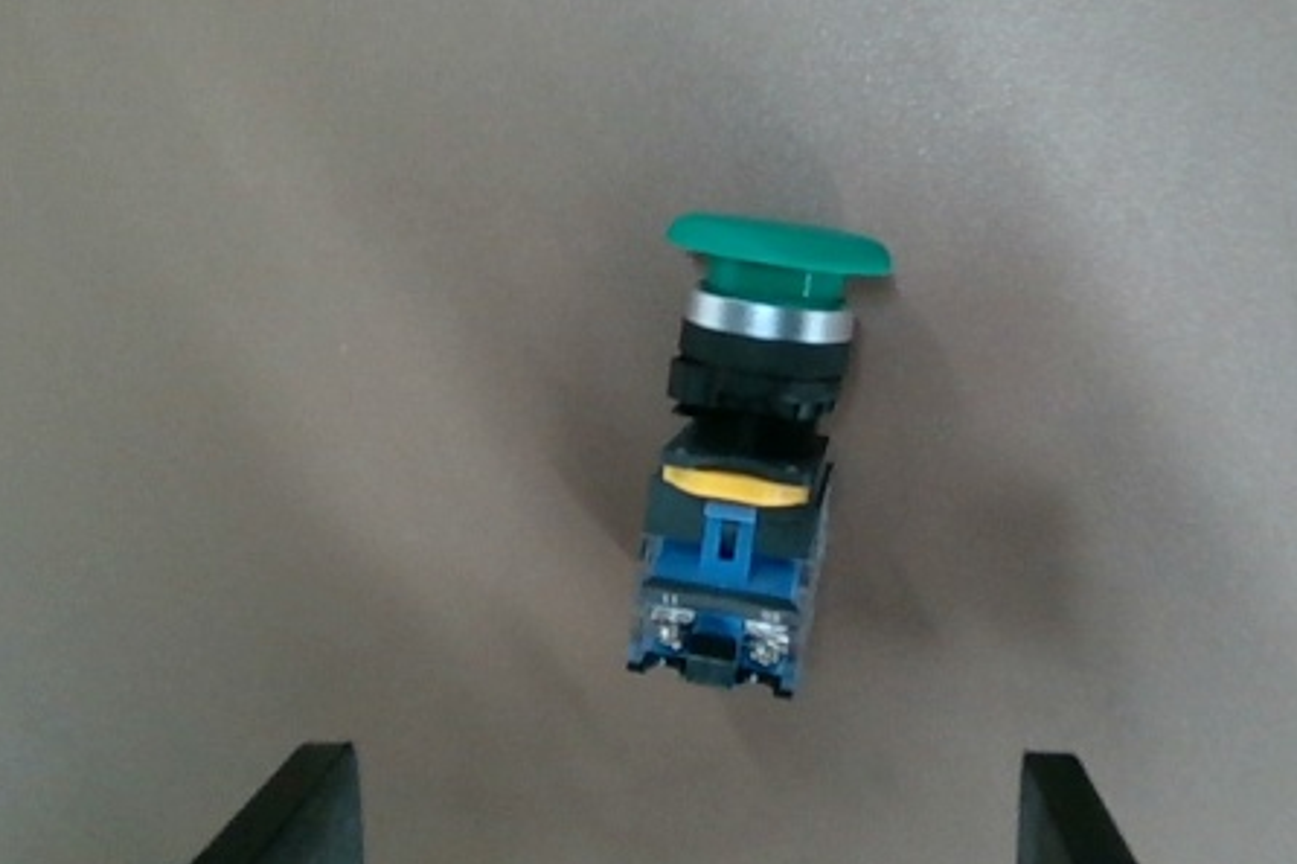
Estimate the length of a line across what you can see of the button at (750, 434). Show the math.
True span ≈ 7.9 cm
Opposite edges: (709, 685), (786, 223)
Span in pixels = √((786 − 709)² + (685 − 223)²) = 468 px
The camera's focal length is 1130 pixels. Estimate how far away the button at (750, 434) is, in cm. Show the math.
Depth = focal length × true span ÷ span in pixels = 1130 × 7.9 ÷ 468 = 19.1 cm
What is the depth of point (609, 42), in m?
0.211
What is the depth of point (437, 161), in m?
0.219
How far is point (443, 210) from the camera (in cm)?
22.0
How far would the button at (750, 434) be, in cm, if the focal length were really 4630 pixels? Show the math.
Depth = focal length × true span ÷ span in pixels = 4630 × 7.9 ÷ 468 = 78.2 cm
